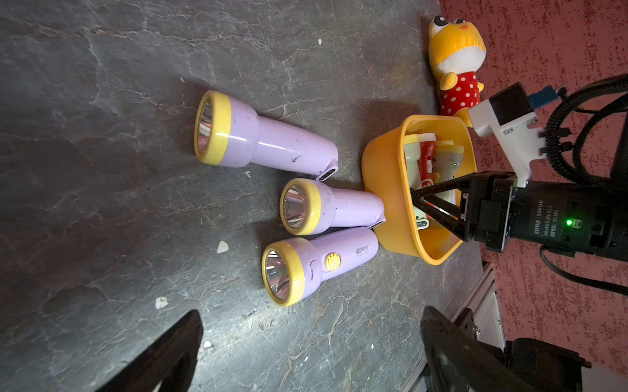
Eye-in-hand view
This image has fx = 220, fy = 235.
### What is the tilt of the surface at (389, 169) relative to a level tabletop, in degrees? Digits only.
80

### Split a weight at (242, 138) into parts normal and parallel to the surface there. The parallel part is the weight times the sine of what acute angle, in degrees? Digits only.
26

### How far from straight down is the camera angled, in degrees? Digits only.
40

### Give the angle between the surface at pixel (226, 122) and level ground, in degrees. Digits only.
7

